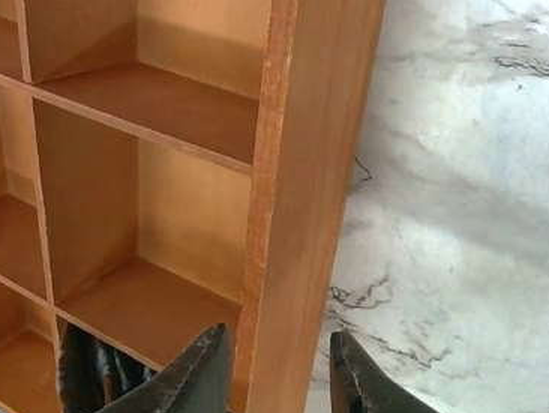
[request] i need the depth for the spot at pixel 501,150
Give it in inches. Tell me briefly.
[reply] Depth: 6.3 inches.
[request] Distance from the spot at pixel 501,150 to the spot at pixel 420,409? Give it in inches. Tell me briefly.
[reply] Approximately 3.7 inches.
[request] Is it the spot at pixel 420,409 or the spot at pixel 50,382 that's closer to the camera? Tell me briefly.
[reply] The spot at pixel 420,409, by the look of it.
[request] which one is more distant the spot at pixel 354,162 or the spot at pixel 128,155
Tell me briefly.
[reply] The spot at pixel 128,155, by depth.
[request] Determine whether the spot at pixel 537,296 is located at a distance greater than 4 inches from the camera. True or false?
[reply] true
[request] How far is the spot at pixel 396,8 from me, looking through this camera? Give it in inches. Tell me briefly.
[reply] Roughly 6.5 inches.
